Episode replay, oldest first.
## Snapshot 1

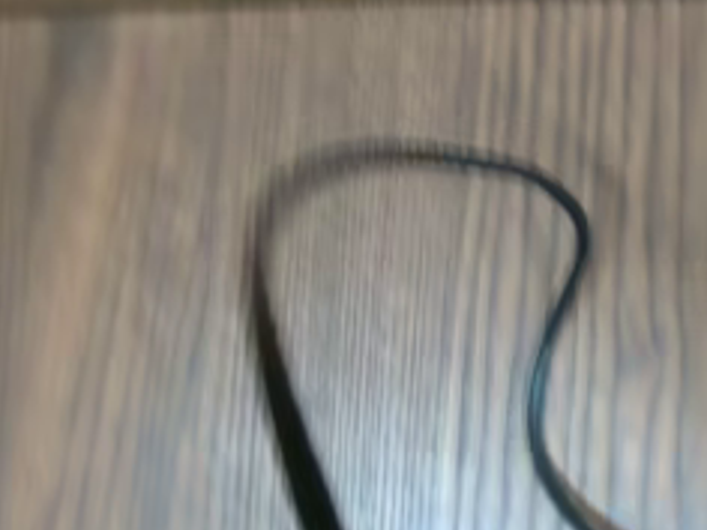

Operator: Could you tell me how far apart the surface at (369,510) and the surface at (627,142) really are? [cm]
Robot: 14.9
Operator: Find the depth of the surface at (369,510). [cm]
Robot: 32.8
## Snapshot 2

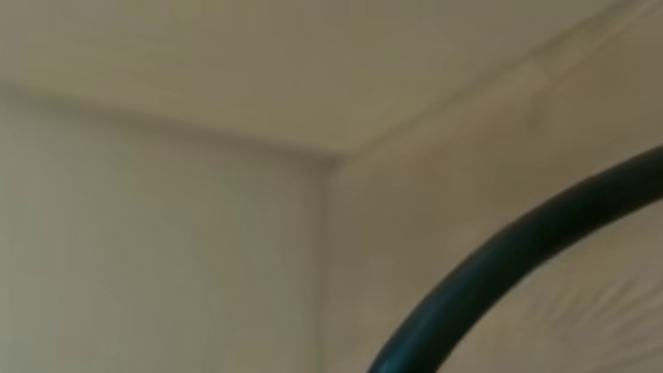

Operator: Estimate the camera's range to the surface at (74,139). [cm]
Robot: 112.2
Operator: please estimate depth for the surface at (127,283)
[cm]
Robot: 112.0
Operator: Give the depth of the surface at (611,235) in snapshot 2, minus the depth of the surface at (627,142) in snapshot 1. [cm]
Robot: 41.1
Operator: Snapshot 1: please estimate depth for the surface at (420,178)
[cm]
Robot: 33.3
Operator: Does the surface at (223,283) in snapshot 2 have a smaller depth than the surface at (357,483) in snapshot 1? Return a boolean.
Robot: false
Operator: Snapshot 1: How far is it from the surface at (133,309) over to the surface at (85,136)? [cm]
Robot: 6.9
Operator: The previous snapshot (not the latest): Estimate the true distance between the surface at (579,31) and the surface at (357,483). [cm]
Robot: 16.9
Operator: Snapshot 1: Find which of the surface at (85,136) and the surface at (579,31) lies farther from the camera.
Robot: surface at (85,136)
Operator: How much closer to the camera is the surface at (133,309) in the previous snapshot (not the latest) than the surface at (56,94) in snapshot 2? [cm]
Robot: 71.9
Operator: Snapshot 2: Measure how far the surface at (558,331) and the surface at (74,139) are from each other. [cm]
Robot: 69.4
